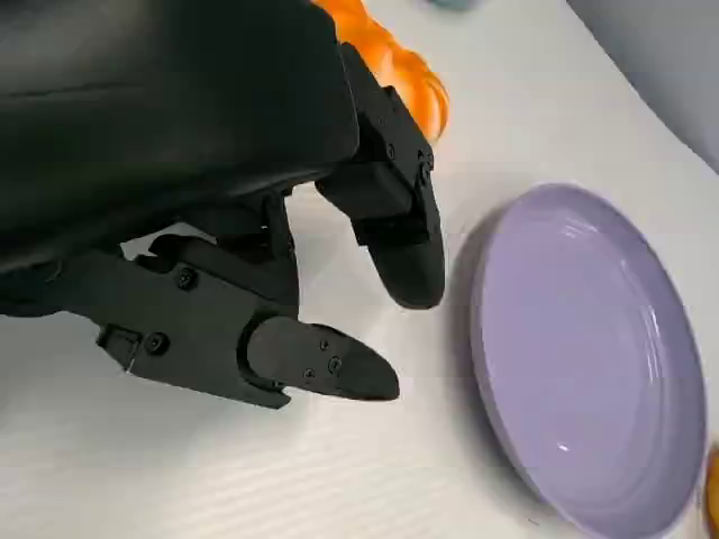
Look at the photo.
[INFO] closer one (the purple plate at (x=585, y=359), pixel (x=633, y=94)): the purple plate at (x=585, y=359)
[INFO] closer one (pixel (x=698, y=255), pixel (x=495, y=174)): pixel (x=495, y=174)
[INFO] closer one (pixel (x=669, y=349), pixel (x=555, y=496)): pixel (x=555, y=496)
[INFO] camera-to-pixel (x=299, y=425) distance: 17.7 cm
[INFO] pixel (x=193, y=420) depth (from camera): 16.0 cm
